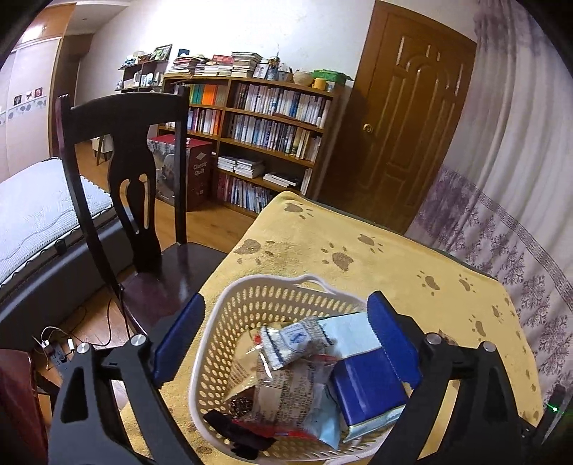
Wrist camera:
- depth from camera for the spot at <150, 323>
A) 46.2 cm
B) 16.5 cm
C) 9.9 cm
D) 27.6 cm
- A
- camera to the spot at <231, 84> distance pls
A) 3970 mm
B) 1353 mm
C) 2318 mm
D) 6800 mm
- B
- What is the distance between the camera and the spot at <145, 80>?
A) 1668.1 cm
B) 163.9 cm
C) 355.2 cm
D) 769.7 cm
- B
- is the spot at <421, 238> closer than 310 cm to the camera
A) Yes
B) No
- A
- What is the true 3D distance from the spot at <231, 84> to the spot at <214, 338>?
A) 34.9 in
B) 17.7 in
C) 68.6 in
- C
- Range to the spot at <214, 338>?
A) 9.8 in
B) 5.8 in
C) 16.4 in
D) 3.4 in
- B
